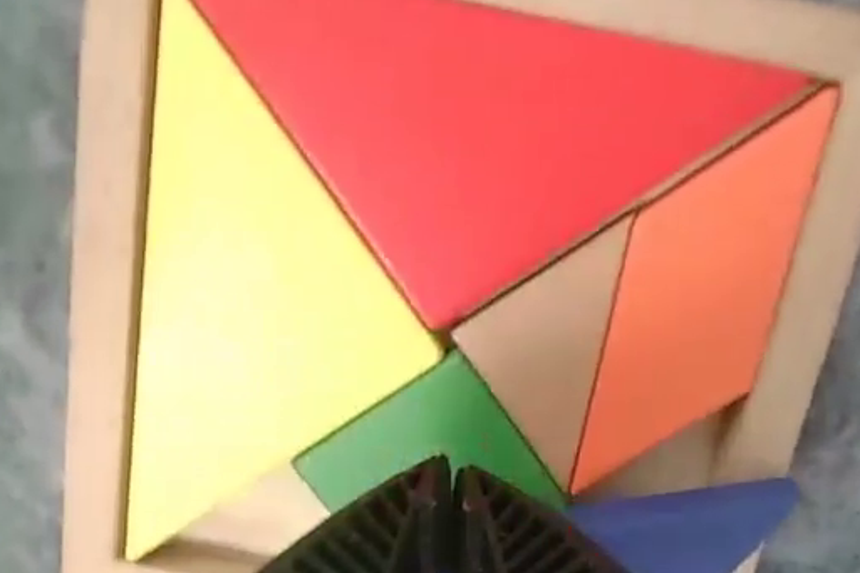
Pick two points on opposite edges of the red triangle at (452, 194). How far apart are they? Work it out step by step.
Actual size ≈ 4.8 cm
Endpoints: (426, 321), (492, 6)
Size in the image = √((492 − 426)² + (321 − 6)²) = 322 px
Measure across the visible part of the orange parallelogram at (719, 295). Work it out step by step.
Actual size ≈ 2.5 cm
Endpoints: (623, 267), (772, 311)
Size in the image = √((772 − 623)² + (311 − 267)²) = 155 px
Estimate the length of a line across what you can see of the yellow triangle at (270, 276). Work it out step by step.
Actual size ≈ 4.1 cm
Endpoints: (143, 268), (394, 285)
Size in the image = √((394 − 143)² + (285 − 268)²) = 252 px
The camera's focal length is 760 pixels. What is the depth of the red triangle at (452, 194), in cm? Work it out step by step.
Distance = focal length × actual size / size in the image = 760 × 4.8 / 322 = 11.3 cm
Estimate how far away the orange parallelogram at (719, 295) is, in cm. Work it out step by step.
Distance = focal length × actual size / size in the image = 760 × 2.5 / 155 = 12.3 cm
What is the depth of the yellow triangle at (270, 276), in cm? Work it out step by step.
Distance = focal length × actual size / size in the image = 760 × 4.1 / 252 = 12.4 cm
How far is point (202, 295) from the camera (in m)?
0.124
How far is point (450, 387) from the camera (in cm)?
12.6
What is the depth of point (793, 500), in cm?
12.4
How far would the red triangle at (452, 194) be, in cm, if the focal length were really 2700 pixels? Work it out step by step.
Distance = focal length × actual size / size in the image = 2700 × 4.8 / 322 = 40.2 cm
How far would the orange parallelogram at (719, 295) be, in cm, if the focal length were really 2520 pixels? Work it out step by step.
Distance = focal length × actual size / size in the image = 2520 × 2.5 / 155 = 40.6 cm
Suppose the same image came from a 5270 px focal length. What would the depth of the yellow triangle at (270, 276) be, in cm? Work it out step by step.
Distance = focal length × actual size / size in the image = 5270 × 4.1 / 252 = 85.7 cm
